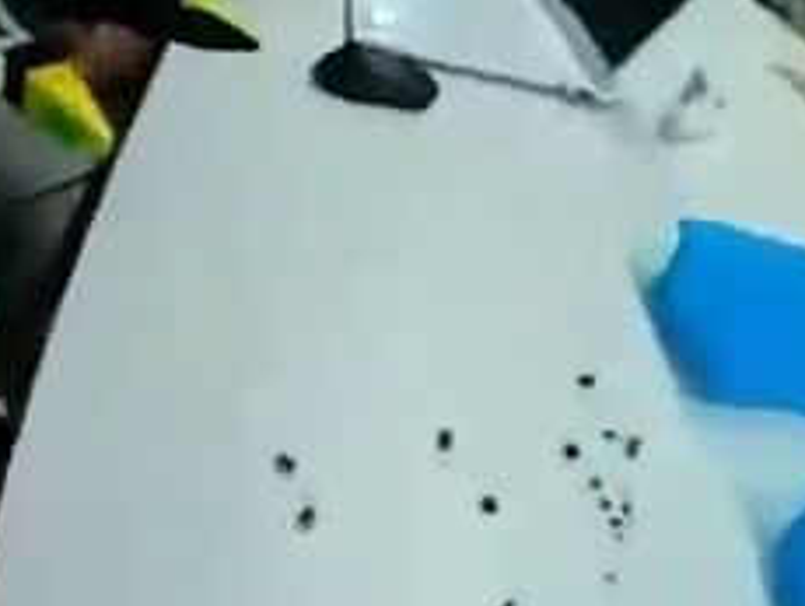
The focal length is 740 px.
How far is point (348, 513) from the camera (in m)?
0.307
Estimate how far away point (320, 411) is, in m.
0.341
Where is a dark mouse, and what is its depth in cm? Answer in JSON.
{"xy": [362, 71], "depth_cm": 55.3}
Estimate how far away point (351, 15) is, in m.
0.674
